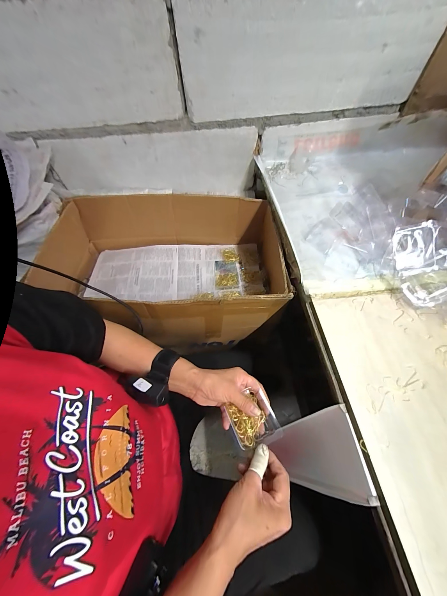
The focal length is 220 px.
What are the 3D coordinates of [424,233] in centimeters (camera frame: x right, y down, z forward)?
(39.9, -12.9, 43.6)

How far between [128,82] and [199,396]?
2.309 feet

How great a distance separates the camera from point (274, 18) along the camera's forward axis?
448mm

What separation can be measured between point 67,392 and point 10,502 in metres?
0.085

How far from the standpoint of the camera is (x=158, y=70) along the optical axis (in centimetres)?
50.0

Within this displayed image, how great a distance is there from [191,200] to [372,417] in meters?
0.649

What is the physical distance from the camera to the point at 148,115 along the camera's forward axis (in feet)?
1.865

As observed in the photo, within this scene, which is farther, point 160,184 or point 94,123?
point 160,184

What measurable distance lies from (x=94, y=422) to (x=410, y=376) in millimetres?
459

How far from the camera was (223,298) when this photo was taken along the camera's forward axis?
461 millimetres

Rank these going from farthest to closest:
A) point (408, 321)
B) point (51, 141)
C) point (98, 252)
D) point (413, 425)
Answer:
point (98, 252) → point (51, 141) → point (408, 321) → point (413, 425)

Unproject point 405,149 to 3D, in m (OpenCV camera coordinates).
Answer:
(0.571, -0.463, 0.687)

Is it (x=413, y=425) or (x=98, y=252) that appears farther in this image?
(x=98, y=252)

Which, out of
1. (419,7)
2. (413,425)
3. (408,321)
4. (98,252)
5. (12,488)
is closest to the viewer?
(12,488)

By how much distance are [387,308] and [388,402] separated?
177 mm

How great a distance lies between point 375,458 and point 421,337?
8.94 inches

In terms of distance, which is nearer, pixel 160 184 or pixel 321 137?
pixel 321 137

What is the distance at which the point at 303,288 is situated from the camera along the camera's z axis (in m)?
0.454

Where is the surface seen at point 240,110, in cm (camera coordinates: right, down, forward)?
(4.5, -49.1, 57.5)

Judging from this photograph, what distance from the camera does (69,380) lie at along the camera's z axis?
23.7 cm

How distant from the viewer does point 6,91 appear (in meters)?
0.511

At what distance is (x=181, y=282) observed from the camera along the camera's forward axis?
2.338ft

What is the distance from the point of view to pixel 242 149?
642 millimetres
